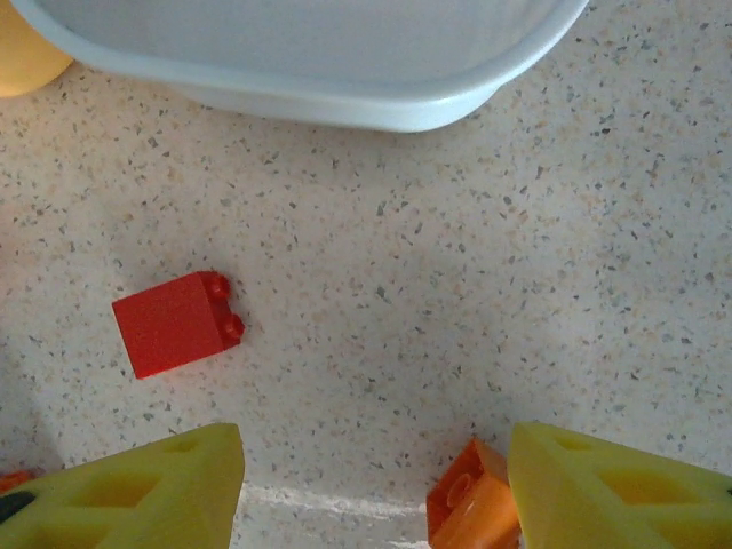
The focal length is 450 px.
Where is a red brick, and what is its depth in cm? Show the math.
Pixel: (175, 324)
Opposite edges: (124, 341), (229, 304)
Apparent span = sqrt((229 - 124)**2 + (341 - 304)**2) = 111 px
True span ~ 4.1 cm
Depth = focal length * true span / apparent span = 450 * 4.1 / 111 = 16.6 cm
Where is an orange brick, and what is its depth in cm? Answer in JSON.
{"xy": [471, 503], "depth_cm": 14.2}
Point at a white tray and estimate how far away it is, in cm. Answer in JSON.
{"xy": [310, 58], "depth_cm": 17.2}
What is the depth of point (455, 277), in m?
0.171
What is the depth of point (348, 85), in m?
0.108
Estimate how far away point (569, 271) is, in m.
0.166
